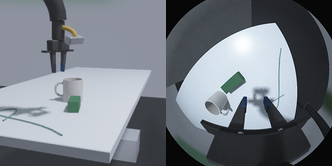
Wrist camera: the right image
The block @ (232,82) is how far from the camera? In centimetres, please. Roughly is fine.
21cm.

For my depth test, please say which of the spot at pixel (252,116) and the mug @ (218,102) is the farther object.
The spot at pixel (252,116) is the more distant one.

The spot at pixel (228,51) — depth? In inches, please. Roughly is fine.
I'd say 8in.

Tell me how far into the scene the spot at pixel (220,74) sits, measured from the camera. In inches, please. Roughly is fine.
Around 10in.

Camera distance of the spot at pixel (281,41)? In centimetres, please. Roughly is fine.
The camera is 19cm from the spot at pixel (281,41).

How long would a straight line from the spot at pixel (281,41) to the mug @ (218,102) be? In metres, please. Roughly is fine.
It's about 0.38m.

